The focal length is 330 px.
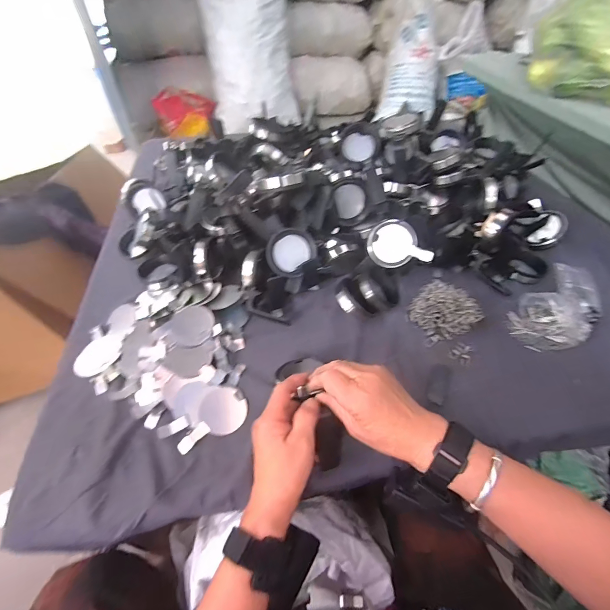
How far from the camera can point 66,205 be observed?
738 mm

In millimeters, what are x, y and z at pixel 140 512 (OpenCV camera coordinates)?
(-167, 211, 333)

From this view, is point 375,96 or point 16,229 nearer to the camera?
point 16,229

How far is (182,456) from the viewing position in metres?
0.368

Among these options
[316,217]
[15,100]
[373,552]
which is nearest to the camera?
[373,552]

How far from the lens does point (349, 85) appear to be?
2193 mm

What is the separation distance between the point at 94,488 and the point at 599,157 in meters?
0.957

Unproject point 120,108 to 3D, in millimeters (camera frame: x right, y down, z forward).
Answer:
(-1028, -1097, 1827)

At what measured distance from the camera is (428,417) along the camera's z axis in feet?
1.044

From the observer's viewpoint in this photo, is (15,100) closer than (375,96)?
Yes

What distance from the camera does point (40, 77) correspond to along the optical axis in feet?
5.904

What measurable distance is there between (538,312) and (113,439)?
0.600m

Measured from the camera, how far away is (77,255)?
2.448ft

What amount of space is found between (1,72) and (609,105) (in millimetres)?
2511

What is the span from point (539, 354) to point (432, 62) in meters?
2.247

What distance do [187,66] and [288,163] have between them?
2.144 meters

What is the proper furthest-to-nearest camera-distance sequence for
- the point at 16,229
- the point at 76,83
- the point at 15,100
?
1. the point at 76,83
2. the point at 15,100
3. the point at 16,229

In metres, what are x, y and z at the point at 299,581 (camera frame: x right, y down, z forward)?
(-0.005, 0.260, 0.309)

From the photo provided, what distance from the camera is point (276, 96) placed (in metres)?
1.901

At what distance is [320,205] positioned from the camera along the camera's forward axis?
0.501 m

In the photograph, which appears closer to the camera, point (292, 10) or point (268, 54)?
point (268, 54)

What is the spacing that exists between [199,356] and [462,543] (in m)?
0.400

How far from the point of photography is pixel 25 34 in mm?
1763
